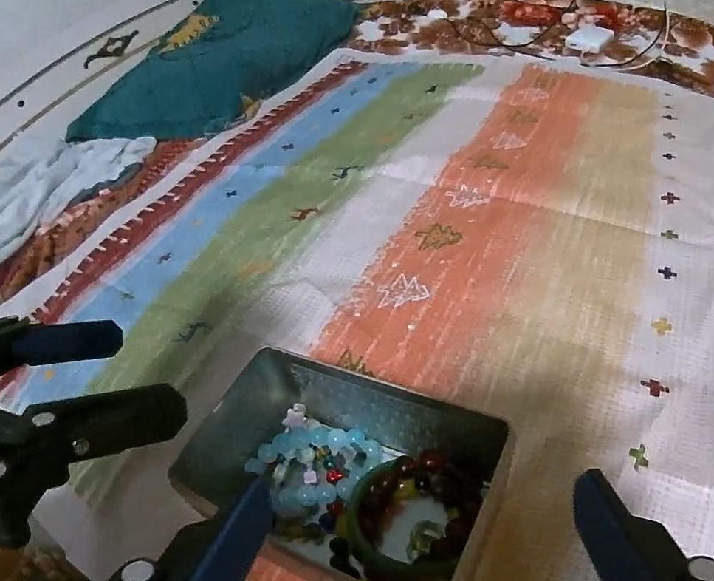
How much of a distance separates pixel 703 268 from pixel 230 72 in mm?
763

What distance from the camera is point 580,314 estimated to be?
0.295 m

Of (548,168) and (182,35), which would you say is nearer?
(548,168)

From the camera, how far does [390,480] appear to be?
231 millimetres

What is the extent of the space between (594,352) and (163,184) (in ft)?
1.930

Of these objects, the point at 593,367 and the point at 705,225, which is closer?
the point at 593,367

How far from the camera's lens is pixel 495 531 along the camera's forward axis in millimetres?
202

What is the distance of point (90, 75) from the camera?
0.783m

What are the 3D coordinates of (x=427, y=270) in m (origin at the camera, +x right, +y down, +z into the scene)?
(0.056, -0.016, 0.357)

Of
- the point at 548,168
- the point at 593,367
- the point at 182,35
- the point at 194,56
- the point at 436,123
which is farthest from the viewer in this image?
the point at 182,35

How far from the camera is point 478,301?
1.063 ft

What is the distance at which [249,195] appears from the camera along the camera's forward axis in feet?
1.689

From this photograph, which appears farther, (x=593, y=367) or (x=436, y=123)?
(x=436, y=123)

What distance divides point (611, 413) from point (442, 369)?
112 mm

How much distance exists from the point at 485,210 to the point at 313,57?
2.080 ft

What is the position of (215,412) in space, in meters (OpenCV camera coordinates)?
(-0.074, 0.059, 0.220)

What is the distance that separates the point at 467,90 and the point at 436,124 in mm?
127

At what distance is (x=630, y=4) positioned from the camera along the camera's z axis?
732mm

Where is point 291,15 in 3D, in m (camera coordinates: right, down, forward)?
(-0.169, -0.623, 0.884)

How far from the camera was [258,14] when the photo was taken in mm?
887

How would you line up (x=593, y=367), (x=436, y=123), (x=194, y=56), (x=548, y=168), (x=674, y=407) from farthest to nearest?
(x=194, y=56) > (x=436, y=123) > (x=548, y=168) > (x=593, y=367) > (x=674, y=407)

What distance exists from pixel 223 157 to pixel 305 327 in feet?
1.286

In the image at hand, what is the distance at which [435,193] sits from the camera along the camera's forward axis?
43.6 centimetres
